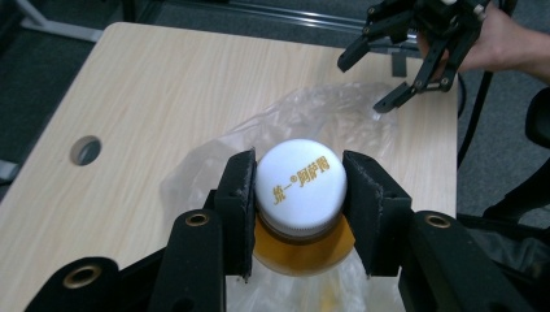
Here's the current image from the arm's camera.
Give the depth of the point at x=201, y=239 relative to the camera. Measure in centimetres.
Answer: Its depth is about 6.3 centimetres.
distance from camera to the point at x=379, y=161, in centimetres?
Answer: 37.2 centimetres.
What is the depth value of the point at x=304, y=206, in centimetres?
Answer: It's roughly 8.9 centimetres from the lens.
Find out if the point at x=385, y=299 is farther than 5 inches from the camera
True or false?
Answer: true
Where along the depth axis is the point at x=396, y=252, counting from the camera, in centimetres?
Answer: Depth: 7.7 centimetres.
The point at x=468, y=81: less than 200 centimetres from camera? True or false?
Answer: true
